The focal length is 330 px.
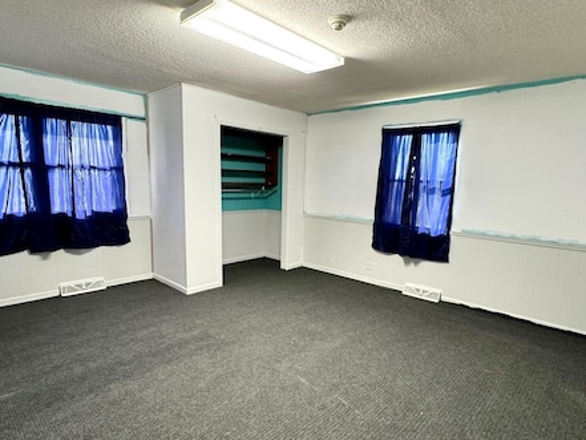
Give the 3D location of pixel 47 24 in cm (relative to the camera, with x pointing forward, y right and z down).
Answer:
(240, -166, -131)

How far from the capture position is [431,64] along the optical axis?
2868 millimetres

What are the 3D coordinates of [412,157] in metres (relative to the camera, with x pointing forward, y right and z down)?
(4.00, 1.45, -0.74)

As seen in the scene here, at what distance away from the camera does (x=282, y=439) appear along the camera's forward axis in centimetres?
176

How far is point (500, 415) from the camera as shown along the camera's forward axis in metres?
1.95

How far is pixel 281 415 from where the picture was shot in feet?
6.38

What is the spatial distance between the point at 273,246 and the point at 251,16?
14.0 feet

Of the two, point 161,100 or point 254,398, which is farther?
point 161,100

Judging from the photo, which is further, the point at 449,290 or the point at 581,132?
the point at 449,290

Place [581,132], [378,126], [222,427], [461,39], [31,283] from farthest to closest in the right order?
[378,126] → [31,283] → [581,132] → [461,39] → [222,427]

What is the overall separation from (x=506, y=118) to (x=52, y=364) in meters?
4.57

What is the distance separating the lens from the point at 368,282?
4.55 m

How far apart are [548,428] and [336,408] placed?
4.03 ft

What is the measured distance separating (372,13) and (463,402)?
249 centimetres

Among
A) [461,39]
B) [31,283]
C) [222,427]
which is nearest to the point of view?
[222,427]

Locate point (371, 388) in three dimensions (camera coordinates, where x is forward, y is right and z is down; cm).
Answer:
(221, 54, 116)

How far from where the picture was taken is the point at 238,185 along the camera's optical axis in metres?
5.53

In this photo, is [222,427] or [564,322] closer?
[222,427]

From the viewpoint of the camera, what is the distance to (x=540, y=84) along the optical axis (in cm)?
318

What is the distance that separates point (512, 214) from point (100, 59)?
4193mm

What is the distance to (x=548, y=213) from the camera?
3.18 m

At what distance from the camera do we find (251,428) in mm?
1840

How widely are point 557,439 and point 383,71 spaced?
297 cm
